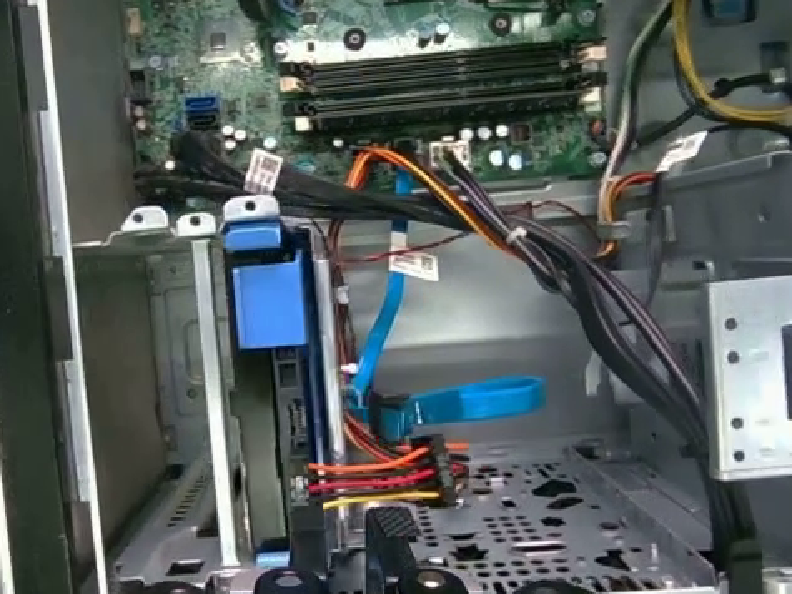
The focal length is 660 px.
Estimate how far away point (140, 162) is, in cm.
34.4
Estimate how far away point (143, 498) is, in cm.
30.2
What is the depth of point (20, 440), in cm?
19.9
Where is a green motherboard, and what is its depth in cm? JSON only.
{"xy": [370, 27], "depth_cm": 34.3}
